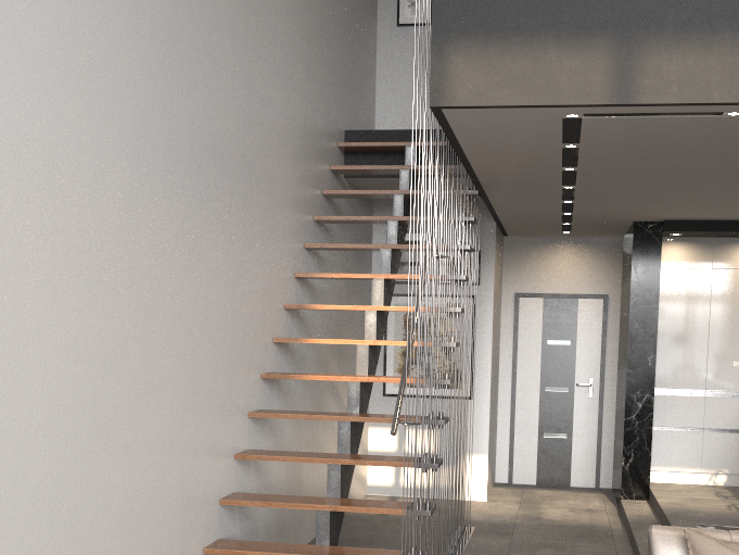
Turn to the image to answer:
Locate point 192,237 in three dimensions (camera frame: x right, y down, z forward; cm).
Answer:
(-88, -19, 484)

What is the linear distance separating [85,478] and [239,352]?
6.13 ft

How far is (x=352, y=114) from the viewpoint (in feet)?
27.5

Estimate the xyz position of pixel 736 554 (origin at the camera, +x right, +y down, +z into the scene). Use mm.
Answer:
(1432, 1069, 3546)

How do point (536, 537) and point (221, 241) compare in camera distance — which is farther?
point (536, 537)

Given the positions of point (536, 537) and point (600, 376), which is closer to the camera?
point (536, 537)

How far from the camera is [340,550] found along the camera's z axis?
490 centimetres

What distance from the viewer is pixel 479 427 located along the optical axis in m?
8.98

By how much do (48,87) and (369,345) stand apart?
116 inches

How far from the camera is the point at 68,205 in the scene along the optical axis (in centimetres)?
366

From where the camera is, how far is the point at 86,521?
3.70 metres

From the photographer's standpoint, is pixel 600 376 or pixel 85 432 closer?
pixel 85 432

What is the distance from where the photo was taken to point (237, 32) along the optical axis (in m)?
5.52

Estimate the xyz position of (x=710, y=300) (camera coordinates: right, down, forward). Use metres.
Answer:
(3.15, 0.21, 8.76)

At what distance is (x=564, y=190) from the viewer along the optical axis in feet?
23.0

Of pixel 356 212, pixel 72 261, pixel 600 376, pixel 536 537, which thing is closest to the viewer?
pixel 72 261

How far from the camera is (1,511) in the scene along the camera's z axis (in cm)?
315

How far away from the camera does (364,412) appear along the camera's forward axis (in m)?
5.89

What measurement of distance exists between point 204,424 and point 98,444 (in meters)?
1.16

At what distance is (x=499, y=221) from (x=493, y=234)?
0.65 ft

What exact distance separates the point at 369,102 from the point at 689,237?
3.20 meters

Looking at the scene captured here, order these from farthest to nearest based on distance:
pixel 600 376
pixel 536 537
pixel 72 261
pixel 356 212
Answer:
pixel 600 376, pixel 356 212, pixel 536 537, pixel 72 261

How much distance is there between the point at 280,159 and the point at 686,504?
432cm
